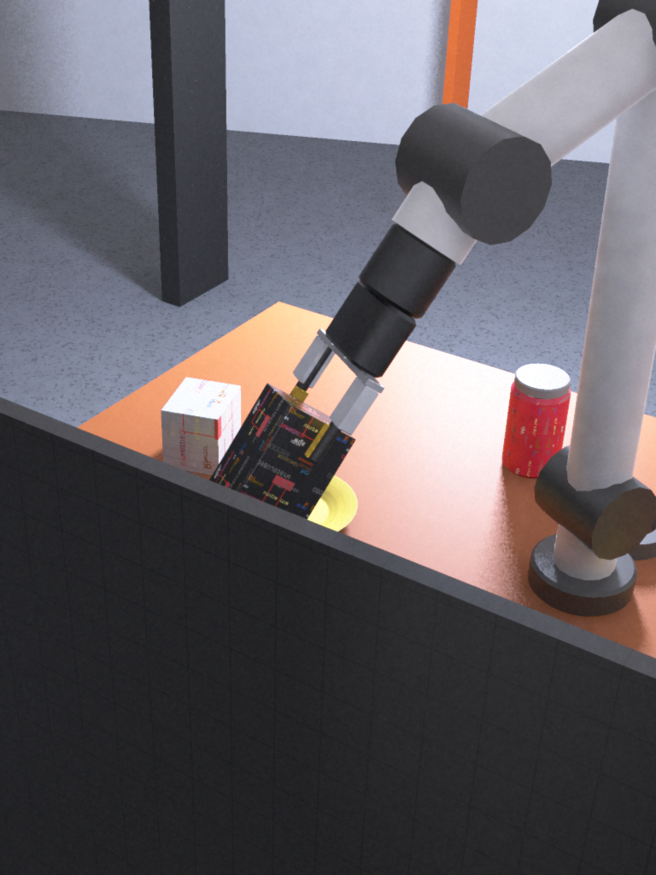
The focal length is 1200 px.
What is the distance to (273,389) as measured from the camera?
1070 millimetres

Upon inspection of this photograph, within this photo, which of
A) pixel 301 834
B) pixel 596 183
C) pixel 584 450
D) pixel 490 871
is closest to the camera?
pixel 490 871

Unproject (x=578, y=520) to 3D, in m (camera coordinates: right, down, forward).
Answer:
(0.270, 0.090, 1.292)

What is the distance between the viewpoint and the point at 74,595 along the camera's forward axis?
3.773 ft

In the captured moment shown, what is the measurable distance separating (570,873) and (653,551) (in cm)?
57.0

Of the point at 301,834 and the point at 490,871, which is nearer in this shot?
the point at 490,871

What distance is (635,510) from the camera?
1.295 meters

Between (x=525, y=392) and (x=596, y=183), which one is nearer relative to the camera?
(x=525, y=392)

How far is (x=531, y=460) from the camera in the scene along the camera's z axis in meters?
1.563

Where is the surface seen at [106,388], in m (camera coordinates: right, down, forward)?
(-0.582, -0.129, 3.146)

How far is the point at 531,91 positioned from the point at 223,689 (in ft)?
1.933

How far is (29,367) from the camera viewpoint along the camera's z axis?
3231 millimetres

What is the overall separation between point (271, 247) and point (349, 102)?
1188 mm

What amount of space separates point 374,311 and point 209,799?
0.513 m

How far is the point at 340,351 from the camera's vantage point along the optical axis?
1.057 meters

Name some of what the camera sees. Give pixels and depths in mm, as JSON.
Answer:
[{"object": "jar", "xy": [535, 418], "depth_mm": 1530}]

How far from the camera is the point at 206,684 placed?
1.098 m

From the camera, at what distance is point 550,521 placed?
4.929ft
